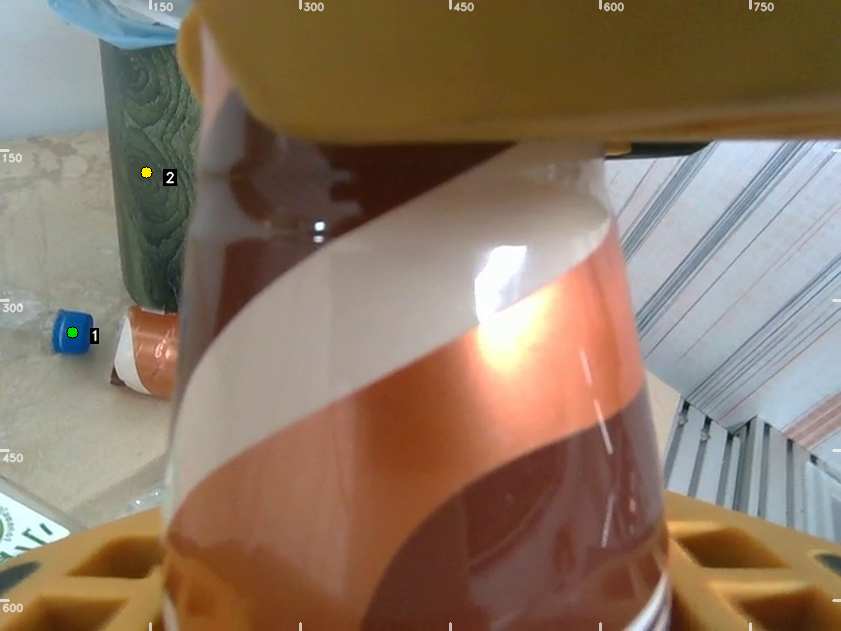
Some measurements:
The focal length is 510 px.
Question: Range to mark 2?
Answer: 32.8 cm

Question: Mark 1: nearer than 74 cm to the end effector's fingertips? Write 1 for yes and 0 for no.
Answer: 1

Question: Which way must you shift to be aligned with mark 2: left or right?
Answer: Left

